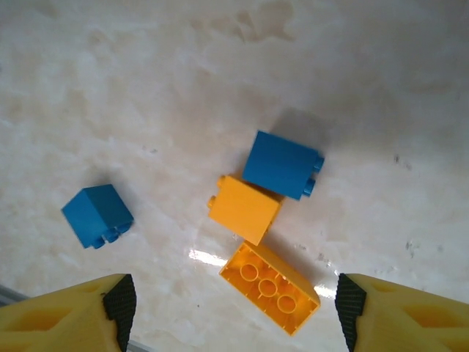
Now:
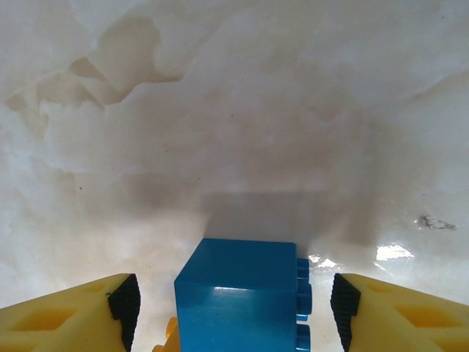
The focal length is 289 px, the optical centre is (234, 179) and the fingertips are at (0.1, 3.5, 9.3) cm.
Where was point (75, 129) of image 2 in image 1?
[223, 49]
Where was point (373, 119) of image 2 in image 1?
[387, 93]
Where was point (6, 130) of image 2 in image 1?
[183, 37]
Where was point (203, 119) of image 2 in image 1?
[296, 66]
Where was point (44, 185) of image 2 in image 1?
[189, 74]
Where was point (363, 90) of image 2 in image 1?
[387, 76]
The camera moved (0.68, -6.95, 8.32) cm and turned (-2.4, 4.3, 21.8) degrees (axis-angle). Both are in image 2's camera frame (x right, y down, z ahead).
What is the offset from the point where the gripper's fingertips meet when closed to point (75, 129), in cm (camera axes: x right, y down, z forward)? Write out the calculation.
Match in image 1: (223, 49)
Lens distortion: small
Corrected for the turn = (223, 49) rotated by (2.4, -4.3, -21.8) degrees = (150, 51)
Parallax in y = 51 - 129 = -78 px
Pixels from centre = 51 - 179 = -128 px
Depth = (focal length * move down - pixels from centre * move ahead) / parallax = (289 * (-6.95) - (-128) * 8.32) / (-78) = (-2008.55 - (-1064.96)) / (-78) = -943.59 / (-78) = 12.1 cm
Right of the camera = (x - centre x) * depth / focal length = (75 - 234) * 12.1 / 289 = -6.7 cm
Down from the camera = (y - centre y) * depth / focal length = (129 - 179) * 12.1 / 289 = -2.1 cm
From the fingertips = (right, down, depth) - fingertips = (-6.7, -2.1, 12.1) - (0.1, 3.5, 9.3) = (-6.8, -5.6, 2.8) cm
Between the fingers? no
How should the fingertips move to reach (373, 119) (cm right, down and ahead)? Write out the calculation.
Match in image 1: (387, 93)
Lens distortion: small
Corrected for the turn = (387, 93) rotated by (2.4, -4.3, -21.8) degrees = (319, 37)
Parallax in y = 37 - 119 = -82 px
Pixels from centre = 37 - 179 = -142 px
Depth = (focal length * move down - pixels from centre * move ahead) / parallax = (289 * (-6.95) - (-142) * 8.32) / (-82) = (-2008.55 - (-1181.44)) / (-82) = -827.11 / (-82) = 10.1 cm
Right of the camera = (x - centre x) * depth / focal length = (373 - 234) * 10.1 / 289 = 4.9 cm
Down from the camera = (y - centre y) * depth / focal length = (119 - 179) * 10.1 / 289 = -2.1 cm
From the fingertips = (right, down, depth) - fingertips = (4.9, -2.1, 10.1) - (0.1, 3.5, 9.3) = (4.8, -5.6, 0.8) cm
Between the fingers? no
